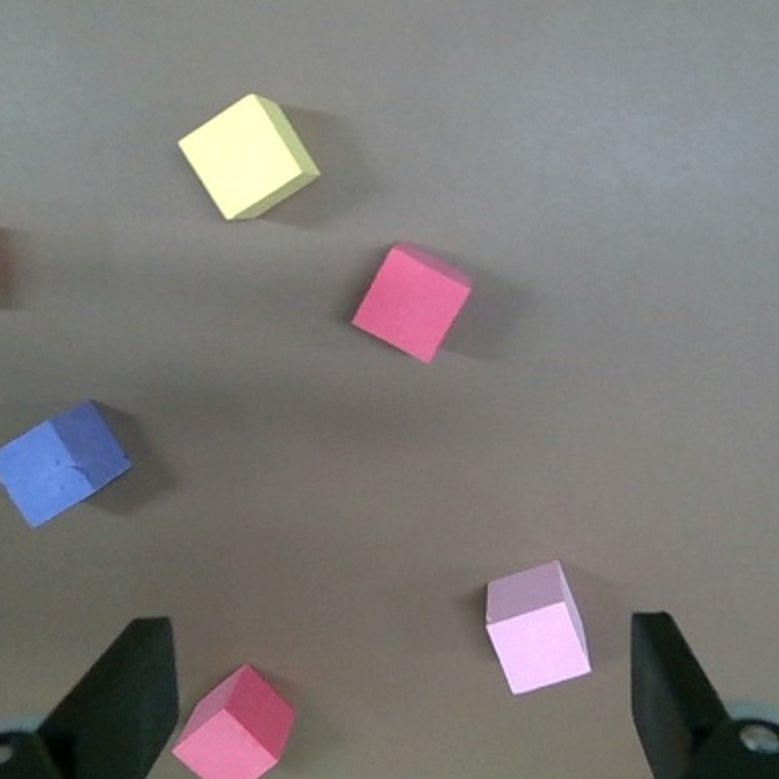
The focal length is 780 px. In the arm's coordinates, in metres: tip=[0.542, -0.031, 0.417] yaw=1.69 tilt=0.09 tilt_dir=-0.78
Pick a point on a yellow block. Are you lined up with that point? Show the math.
Yellow block: pixel (247, 157)
Where the gripper would land: (476, 325)
Gap right in the image ≈ -0.145 m
Gap up in the image ≈ 0.120 m
Image right, in the arm's axes = (cos(yaw), sin(yaw)) = (cos(1.69), sin(1.69)) = (-0.119, 0.993)
Image up, in the arm's axes = (-sin(yaw), cos(yaw)) = (-0.993, -0.119)
Move = gap right × image right + gap up × image up = -0.145 × (-0.119, 0.993) + 0.120 × (-0.993, -0.119) = (-0.102, -0.158) m
New position = tip + move = (0.542, -0.031) + (-0.102, -0.158) = (0.440, -0.189) m
Length of the move = √((-0.102)² + (-0.158)²) = 0.188 m
Lined up (within 0.02 m)? 0.188 ≥ 0.02, so no
